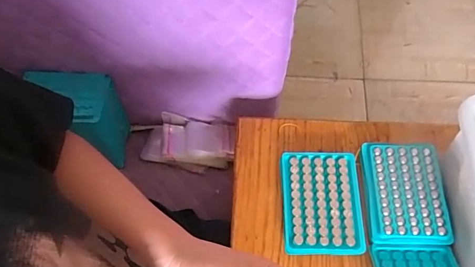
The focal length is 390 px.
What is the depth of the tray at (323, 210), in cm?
48.8
